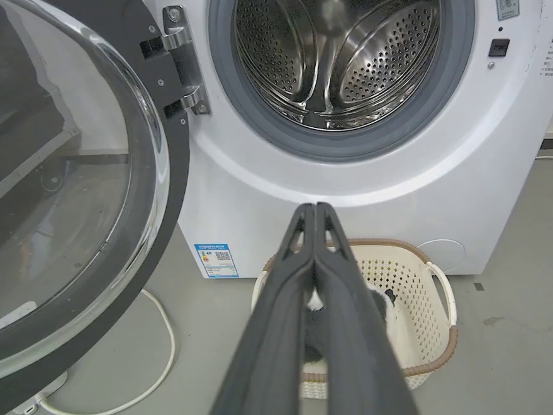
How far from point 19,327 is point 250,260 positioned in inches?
15.22

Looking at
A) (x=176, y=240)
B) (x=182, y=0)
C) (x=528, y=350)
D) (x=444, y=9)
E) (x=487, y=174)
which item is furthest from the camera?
(x=176, y=240)

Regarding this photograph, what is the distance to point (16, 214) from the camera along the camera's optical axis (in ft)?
1.109

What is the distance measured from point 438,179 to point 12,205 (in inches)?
21.03

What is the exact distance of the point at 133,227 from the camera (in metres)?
0.364

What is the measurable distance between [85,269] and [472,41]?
0.538m

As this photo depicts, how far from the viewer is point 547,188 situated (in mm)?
797

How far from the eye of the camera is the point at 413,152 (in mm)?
456

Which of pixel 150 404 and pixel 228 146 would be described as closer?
pixel 228 146

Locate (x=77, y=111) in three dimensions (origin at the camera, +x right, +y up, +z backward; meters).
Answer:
(-0.199, 0.097, -0.331)

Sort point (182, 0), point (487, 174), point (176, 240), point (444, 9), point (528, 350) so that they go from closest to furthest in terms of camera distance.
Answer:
point (444, 9) → point (182, 0) → point (487, 174) → point (528, 350) → point (176, 240)

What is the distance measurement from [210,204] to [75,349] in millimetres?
272

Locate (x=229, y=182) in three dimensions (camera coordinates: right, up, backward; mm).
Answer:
(-76, 41, -527)

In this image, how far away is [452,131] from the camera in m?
0.423

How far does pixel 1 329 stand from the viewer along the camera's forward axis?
1.023 ft

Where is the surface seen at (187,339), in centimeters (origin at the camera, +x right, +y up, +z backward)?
(-17.5, -26.2, -65.0)

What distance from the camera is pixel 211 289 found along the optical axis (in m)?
0.731

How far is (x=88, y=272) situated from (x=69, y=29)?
242mm

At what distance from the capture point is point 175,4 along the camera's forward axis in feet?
1.256

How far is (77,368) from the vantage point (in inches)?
25.54

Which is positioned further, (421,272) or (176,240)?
(176,240)

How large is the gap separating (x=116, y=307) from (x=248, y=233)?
0.827ft
